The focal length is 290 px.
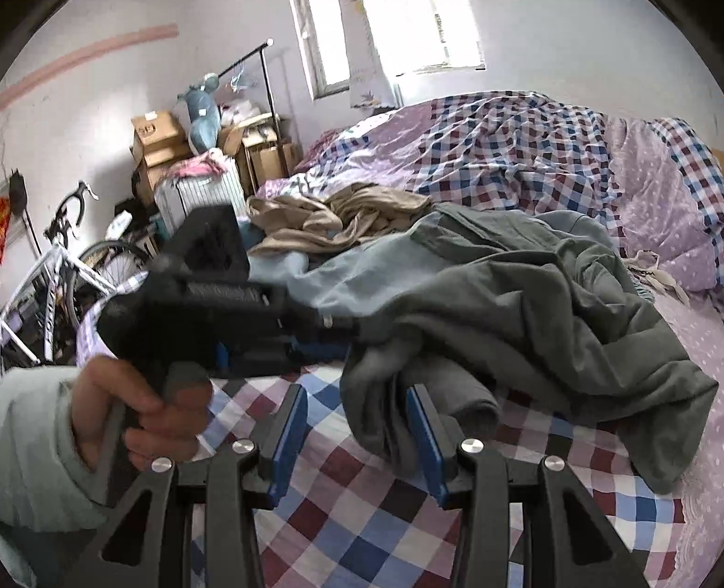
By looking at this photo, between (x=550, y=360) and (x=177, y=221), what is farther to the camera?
(x=177, y=221)

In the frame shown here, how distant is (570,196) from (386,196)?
0.417m

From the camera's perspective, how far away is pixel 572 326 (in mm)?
173

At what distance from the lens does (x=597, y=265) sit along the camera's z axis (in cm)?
23.2

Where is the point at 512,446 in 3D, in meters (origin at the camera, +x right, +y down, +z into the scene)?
(0.121, 0.118, 0.180)

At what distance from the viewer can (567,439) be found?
6.78 inches

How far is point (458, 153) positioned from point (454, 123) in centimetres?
14.8

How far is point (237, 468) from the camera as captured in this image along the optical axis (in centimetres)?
6.0

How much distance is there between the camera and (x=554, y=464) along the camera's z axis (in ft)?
0.194

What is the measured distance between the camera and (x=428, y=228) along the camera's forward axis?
0.444 metres

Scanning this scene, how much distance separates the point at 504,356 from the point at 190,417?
8.30 inches

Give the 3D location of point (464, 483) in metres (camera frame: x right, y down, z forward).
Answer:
(0.028, 0.051, 0.062)

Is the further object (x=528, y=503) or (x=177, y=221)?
(x=177, y=221)

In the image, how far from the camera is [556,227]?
0.425 meters

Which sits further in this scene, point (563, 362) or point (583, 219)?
point (583, 219)

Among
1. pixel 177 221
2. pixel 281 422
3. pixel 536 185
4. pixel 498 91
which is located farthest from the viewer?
pixel 177 221

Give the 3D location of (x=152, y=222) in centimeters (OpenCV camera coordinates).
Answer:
(-128.8, -47.2, 138.3)

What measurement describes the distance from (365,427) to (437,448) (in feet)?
0.303

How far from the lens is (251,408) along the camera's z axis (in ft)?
0.768

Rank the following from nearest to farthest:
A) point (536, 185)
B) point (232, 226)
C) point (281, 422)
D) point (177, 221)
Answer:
point (281, 422) → point (232, 226) → point (536, 185) → point (177, 221)

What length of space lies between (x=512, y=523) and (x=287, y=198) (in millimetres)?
636

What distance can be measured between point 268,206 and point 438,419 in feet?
1.809

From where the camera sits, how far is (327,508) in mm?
150
